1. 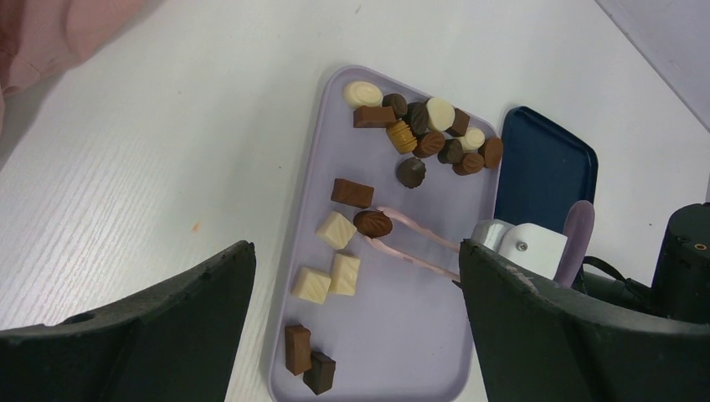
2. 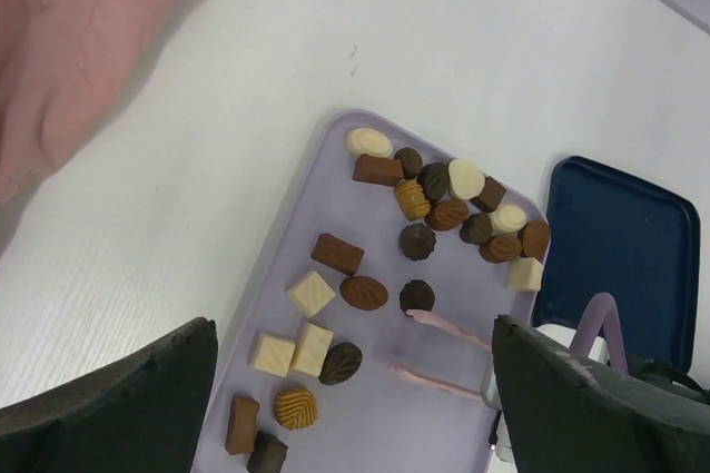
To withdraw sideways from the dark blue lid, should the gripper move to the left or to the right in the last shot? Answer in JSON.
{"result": "left"}
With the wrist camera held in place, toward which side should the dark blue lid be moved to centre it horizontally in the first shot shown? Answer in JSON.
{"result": "left"}
